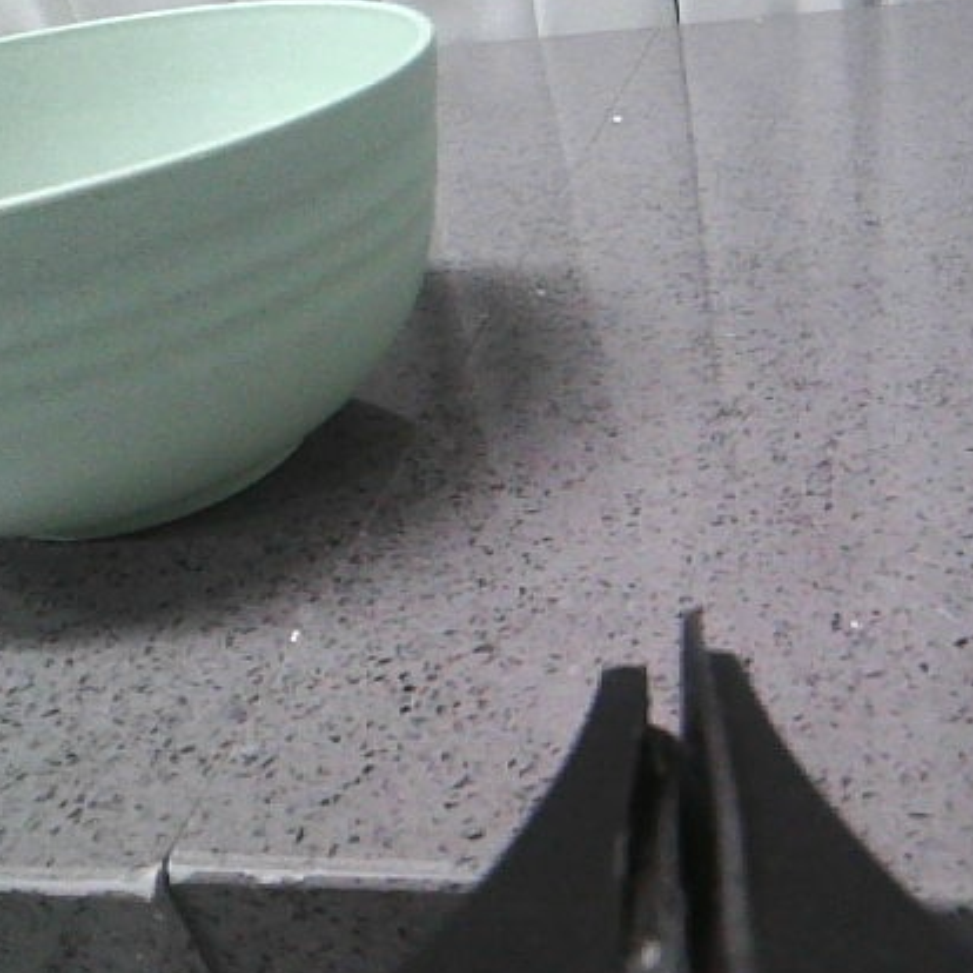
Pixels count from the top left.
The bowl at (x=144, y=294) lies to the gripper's left.
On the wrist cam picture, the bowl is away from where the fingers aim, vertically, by 2.0 cm up.
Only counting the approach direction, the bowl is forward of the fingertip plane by 10.8 cm.
